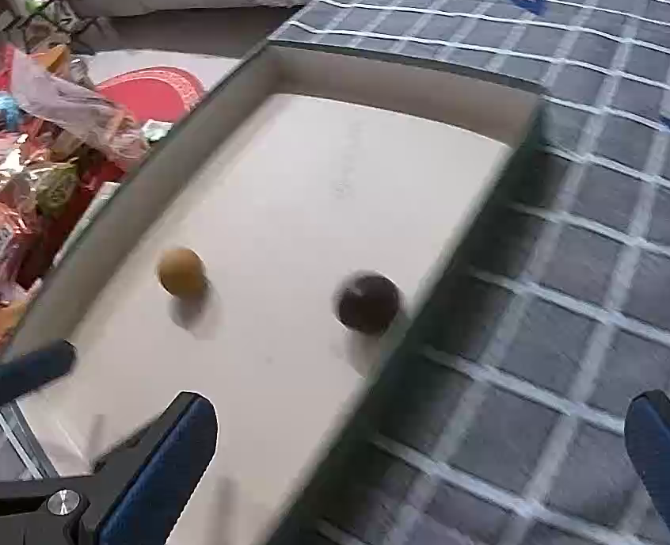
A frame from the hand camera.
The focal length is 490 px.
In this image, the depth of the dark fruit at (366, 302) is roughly 19.5cm.
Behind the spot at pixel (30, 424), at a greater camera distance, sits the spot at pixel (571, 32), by 4.5cm.
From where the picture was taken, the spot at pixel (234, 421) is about 21.0cm away.
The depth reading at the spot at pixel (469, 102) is 25.2cm.
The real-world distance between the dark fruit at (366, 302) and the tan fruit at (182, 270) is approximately 10.1cm.
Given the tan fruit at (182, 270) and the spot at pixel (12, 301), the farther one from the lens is the spot at pixel (12, 301).
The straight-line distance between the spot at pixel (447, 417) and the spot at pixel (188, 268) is 14.3cm.
